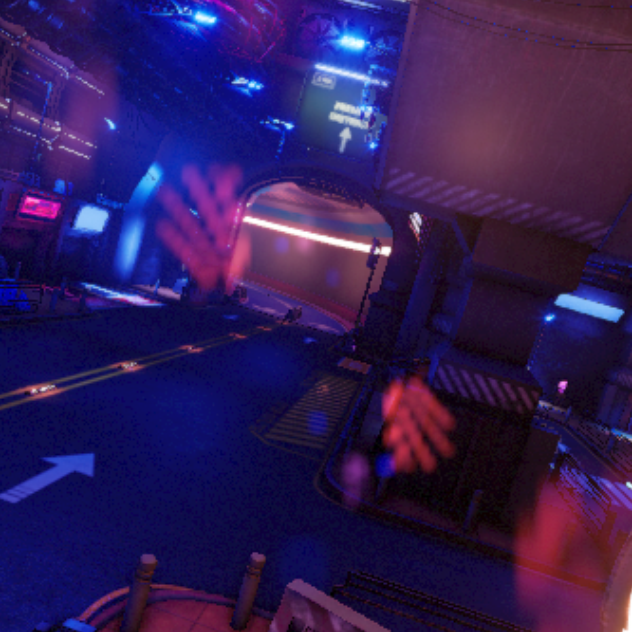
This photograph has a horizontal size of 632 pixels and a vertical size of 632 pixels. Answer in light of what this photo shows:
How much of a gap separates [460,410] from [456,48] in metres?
8.41

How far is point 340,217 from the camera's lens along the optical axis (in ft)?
226

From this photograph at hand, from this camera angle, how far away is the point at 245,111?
36631 mm

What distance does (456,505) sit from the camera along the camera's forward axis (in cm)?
1507

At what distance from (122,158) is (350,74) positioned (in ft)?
57.7

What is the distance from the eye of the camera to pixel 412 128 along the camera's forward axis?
47.3 feet

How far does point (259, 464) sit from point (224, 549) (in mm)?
4715

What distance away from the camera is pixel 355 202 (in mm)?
51218

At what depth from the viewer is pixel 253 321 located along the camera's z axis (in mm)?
42819

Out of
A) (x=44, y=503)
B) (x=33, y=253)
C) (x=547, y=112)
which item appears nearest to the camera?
(x=44, y=503)

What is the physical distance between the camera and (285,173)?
157 feet

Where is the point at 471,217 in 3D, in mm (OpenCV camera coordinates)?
(4120, -2582, 16095)

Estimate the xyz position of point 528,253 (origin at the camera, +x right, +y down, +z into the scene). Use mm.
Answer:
(5394, -1563, 15374)

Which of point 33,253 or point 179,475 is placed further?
point 33,253

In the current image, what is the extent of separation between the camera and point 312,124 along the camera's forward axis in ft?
145

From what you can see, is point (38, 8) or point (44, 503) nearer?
point (44, 503)

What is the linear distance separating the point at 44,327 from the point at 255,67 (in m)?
28.9

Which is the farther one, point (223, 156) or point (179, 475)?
point (223, 156)

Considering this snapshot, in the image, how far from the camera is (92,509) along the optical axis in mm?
10799

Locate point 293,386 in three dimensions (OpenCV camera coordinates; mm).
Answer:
(-954, 3016, 25670)

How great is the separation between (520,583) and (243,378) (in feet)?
46.6

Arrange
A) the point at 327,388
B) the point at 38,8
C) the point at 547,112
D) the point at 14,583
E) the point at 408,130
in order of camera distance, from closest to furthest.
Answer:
the point at 14,583, the point at 547,112, the point at 408,130, the point at 38,8, the point at 327,388

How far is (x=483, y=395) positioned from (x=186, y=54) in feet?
69.7
